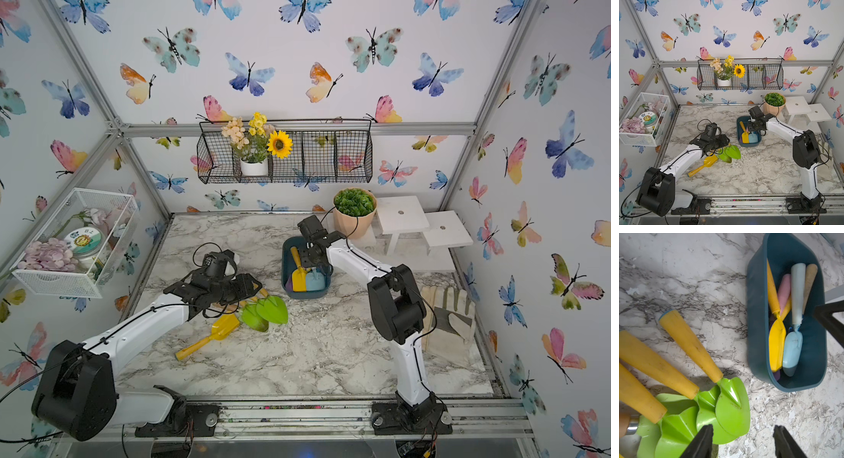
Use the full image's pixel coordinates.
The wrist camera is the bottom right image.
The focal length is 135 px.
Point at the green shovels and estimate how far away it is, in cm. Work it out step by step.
Pixel: (728, 408)
Opposite edges: (676, 310), (748, 431)
Span in the image = √((748 − 676)² + (431 − 310)²) = 141 px
Actual span ≈ 19.4 cm
Depth = focal length × actual span ÷ span in the image = 135 × 19.4 ÷ 141 = 18.6 cm
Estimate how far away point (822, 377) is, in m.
0.257
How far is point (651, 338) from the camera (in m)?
0.168
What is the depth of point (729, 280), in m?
0.233
